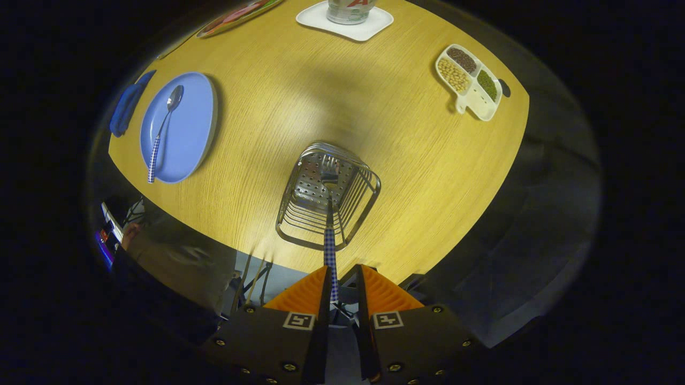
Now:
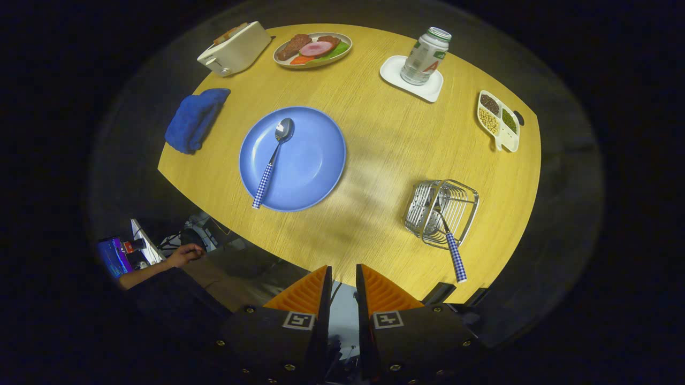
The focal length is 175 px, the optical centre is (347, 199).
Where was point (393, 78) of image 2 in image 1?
[314, 20]
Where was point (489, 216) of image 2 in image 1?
[427, 196]
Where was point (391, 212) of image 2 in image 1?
[276, 183]
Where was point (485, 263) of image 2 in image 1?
[420, 249]
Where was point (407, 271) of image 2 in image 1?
[308, 249]
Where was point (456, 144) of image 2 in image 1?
[387, 93]
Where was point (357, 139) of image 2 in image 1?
[240, 94]
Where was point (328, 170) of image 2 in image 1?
[205, 138]
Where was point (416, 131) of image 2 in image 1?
[323, 75]
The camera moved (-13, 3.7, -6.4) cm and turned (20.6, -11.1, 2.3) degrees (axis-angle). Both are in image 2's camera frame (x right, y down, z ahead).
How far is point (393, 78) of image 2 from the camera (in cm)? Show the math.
Match in image 1: (314, 20)
Lens distortion: too large to triangulate
Estimated depth ≈ 28.1 cm
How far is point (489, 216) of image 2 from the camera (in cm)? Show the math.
Match in image 1: (427, 196)
Lens distortion: too large to triangulate
Estimated depth ≈ 29.6 cm
